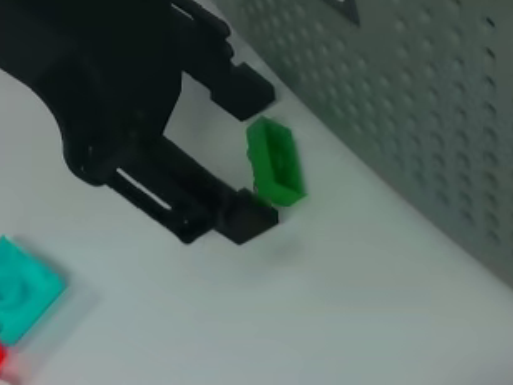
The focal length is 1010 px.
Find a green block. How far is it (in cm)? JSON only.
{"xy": [272, 145], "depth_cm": 37.0}
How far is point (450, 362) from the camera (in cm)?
32.8
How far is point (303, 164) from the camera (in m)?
0.38
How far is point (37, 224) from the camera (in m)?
0.40
